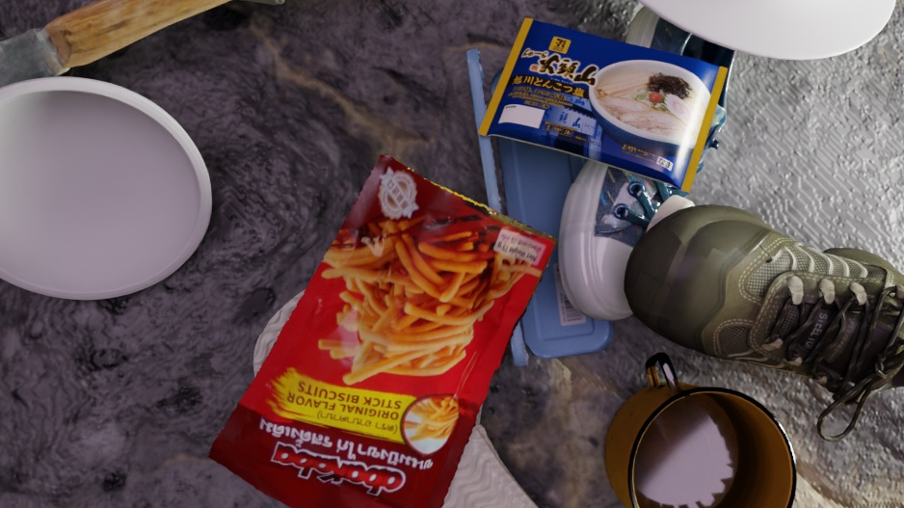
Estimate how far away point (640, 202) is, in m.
0.545
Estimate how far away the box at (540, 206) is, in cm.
58.6
